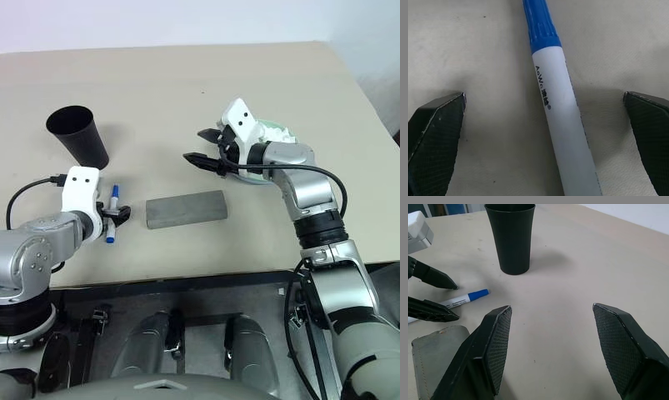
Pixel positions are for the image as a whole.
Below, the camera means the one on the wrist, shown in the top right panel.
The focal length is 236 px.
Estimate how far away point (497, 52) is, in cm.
11.1
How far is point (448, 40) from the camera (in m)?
0.113
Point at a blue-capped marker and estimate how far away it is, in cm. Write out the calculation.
Location: (557, 98)
Opposite edges: (545, 110), (576, 102)
Span in pixels = √((576 - 545)² + (110 - 102)²) = 32 px
Actual span ≈ 1.3 cm
Distance = focal length · actual span / span in pixels = 236 · 1.3 / 32 = 9.6 cm
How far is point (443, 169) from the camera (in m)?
0.076
